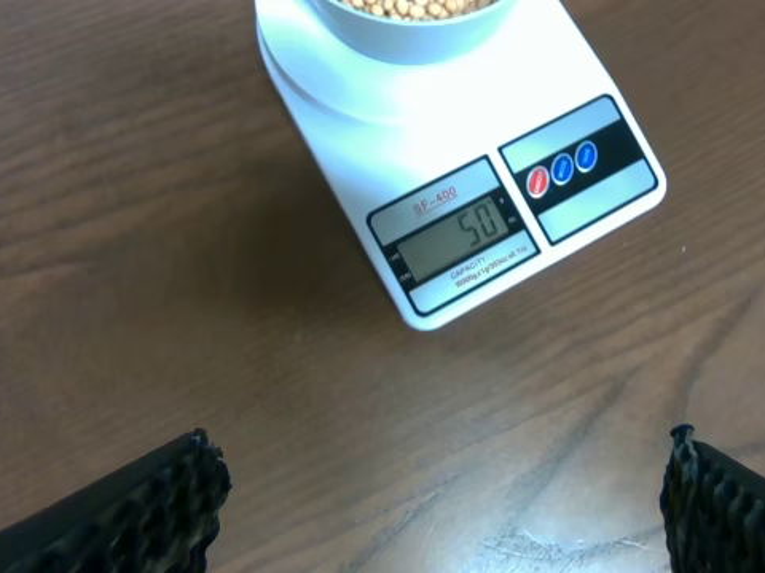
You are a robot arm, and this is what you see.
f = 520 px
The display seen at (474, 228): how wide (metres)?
0.020 m
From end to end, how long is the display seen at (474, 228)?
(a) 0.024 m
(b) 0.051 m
(b) 0.051 m
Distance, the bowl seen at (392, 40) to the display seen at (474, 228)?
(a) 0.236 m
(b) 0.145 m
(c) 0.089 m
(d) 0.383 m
(c) 0.089 m
